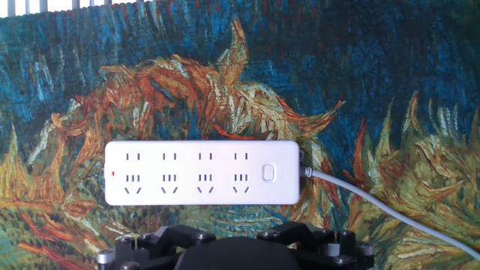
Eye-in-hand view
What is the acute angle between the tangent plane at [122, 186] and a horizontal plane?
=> 2 deg
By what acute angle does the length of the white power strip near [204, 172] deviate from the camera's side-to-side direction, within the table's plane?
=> 0 deg
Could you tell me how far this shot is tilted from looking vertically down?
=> 1 deg
